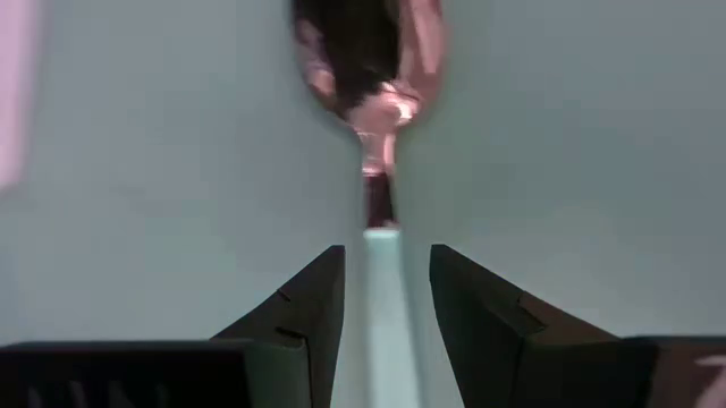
Looking at the image, how far left or right of the fingertips is the silver spoon at (369, 57) in m? Answer: Left by 0.008 m.
I need the distance from the fingertips to the teal handle at (386, 296). (Unit: m) Answer: 0.020 m.
find the forward offset of the silver spoon at (369, 57) from the fingertips along the gripper's axis
(Unit: m) Answer: 0.010 m.
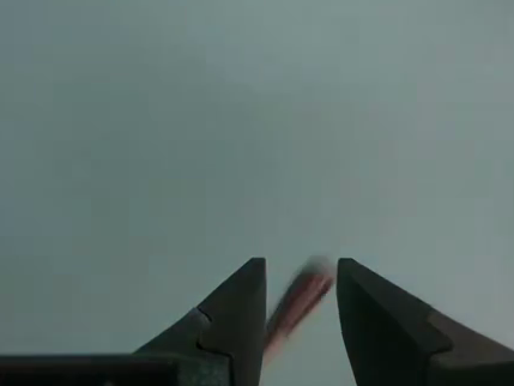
I need the distance from the fingertips to the spoon handle at (297, 305). (Unit: m) Answer: 0.097 m.
